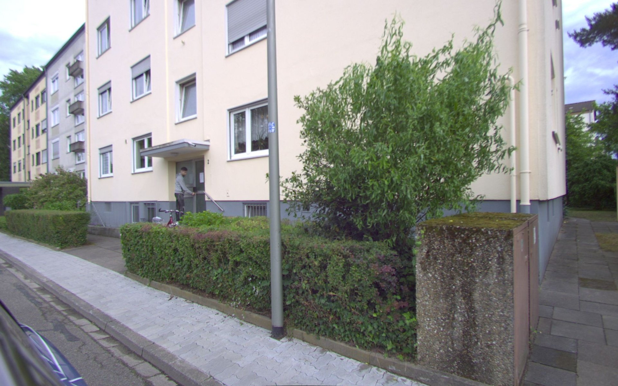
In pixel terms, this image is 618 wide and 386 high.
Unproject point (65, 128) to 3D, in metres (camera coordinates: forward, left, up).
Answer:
(25.54, 18.98, 4.87)

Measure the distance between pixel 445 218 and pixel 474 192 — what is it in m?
0.49

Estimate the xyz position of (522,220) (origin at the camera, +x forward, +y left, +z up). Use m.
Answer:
(2.22, -1.51, -0.19)

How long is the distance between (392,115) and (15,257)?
32.7 ft

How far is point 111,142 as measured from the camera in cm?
1405

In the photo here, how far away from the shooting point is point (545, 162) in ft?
13.9

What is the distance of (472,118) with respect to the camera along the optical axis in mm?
2747

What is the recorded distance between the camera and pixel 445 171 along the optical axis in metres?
2.77

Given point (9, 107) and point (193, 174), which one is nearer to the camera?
point (193, 174)

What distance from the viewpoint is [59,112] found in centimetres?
2655

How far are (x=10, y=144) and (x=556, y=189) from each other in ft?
202

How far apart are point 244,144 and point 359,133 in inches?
278

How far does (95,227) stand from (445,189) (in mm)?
12821

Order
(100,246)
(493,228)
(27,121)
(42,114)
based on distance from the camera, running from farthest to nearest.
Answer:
1. (27,121)
2. (42,114)
3. (100,246)
4. (493,228)

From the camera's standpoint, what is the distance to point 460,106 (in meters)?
2.65

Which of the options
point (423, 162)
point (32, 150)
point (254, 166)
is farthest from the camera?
point (32, 150)

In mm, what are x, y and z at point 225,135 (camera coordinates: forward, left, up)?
(8703, 2133, 1482)

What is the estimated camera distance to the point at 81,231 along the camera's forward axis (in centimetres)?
929

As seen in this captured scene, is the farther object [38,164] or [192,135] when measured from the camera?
[38,164]

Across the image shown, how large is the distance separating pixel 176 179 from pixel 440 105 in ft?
29.3

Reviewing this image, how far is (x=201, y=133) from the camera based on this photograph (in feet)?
31.5

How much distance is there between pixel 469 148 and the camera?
2737mm

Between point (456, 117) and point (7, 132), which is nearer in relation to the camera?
point (456, 117)
